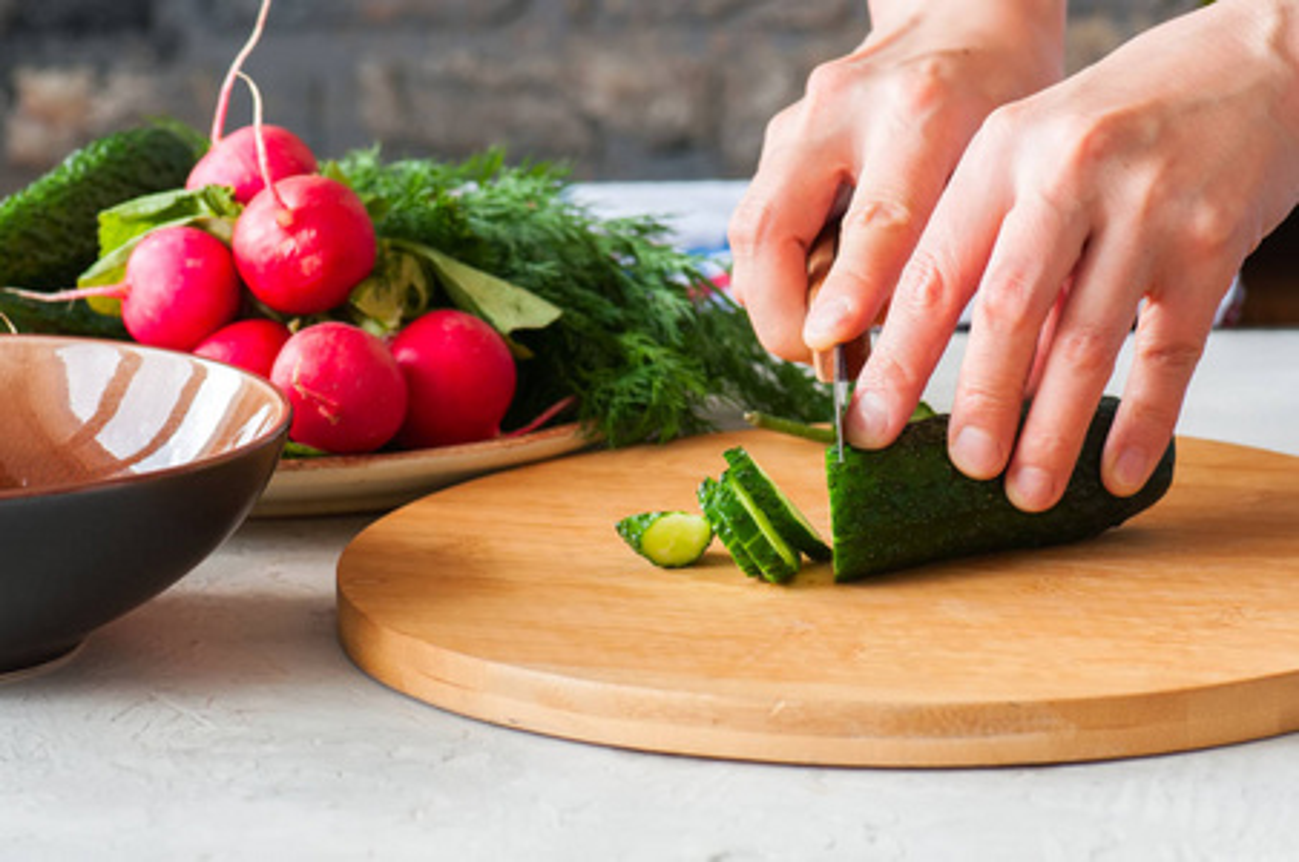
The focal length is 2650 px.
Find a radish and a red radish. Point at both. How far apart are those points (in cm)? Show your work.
Radish: at (170, 288), depth ≈ 98.4 cm
Red radish: at (306, 245), depth ≈ 97.1 cm
Offset in the image plane ≈ 5.4 cm
Depth offset = 98.4 - 97.1 = 1.3 cm
Straight-line distance = √(offset in the image plane² + depth offset²) = √(5.4² + 1.3²) = 5.6 cm
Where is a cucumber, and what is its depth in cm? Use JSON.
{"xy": [961, 507], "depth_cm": 86.9}
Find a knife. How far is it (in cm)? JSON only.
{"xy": [837, 354], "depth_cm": 88.8}
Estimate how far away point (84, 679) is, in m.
0.81
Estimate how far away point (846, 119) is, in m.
0.96
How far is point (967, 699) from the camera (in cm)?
75.1
